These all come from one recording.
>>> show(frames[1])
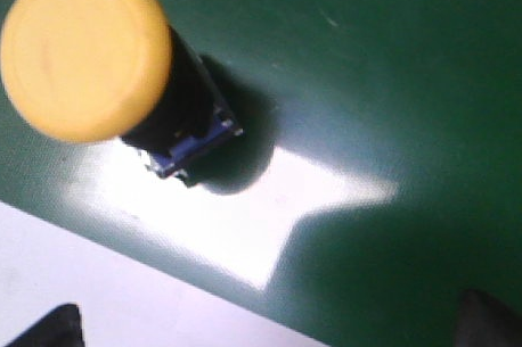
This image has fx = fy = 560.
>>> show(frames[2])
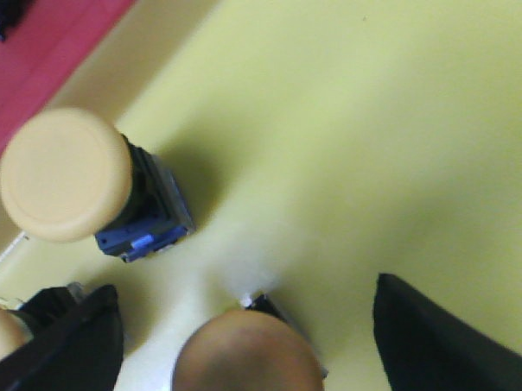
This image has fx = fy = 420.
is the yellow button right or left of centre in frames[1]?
Left.

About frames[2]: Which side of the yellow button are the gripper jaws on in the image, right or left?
Right.

